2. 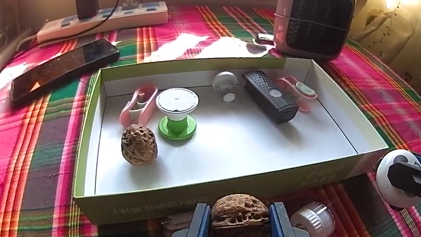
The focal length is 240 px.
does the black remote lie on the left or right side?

Right

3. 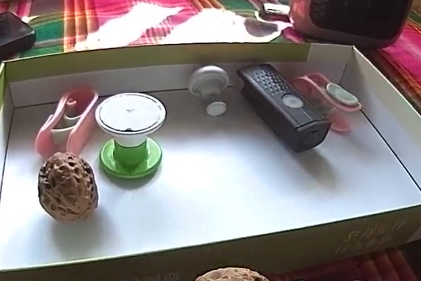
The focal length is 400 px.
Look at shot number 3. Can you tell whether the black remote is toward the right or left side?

Right

